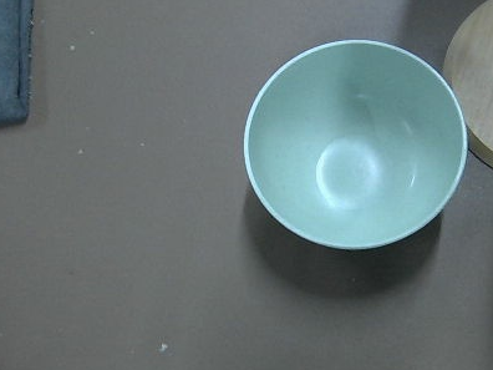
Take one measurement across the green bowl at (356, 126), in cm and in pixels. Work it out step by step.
Physical span ≈ 13.2 cm
Edge pixels: (244, 144), (466, 144)
Span in the image = 466 - 244 = 222 px
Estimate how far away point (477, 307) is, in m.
0.375
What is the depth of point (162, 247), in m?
0.398
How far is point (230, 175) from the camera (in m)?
0.405
